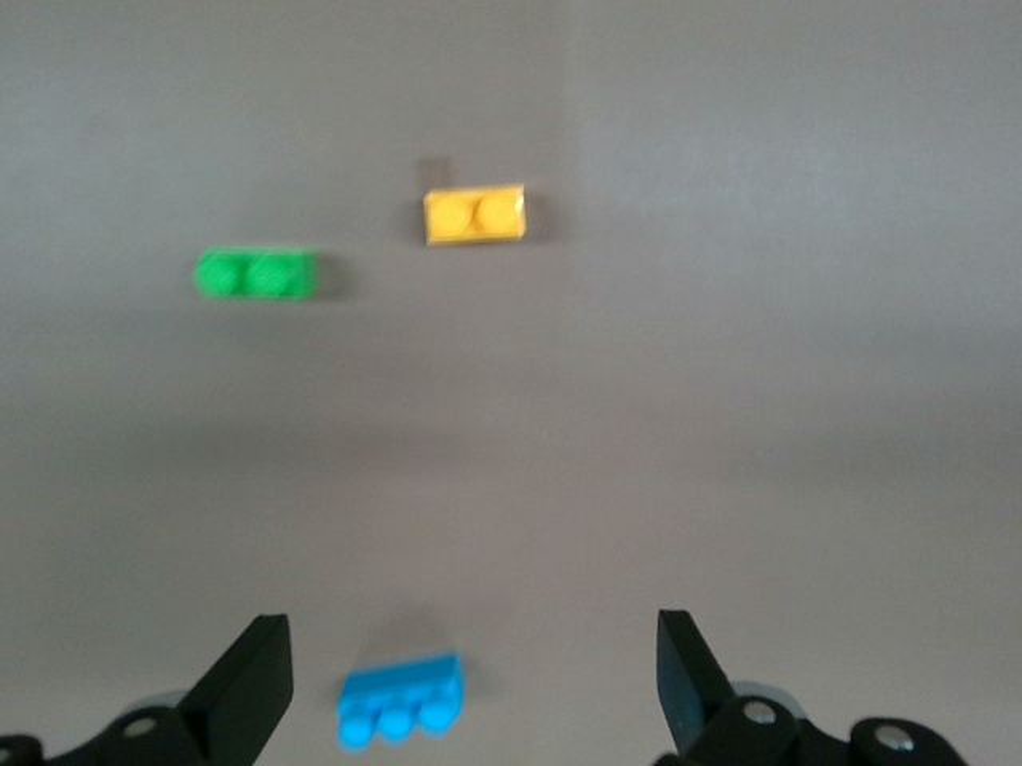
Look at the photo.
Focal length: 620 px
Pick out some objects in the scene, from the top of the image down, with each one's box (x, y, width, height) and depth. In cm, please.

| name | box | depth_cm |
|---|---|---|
| yellow toy brick | [423, 185, 102, 61] | 39.8 |
| green toy brick | [195, 249, 121, 51] | 39.0 |
| blue toy brick | [337, 653, 126, 99] | 48.4 |

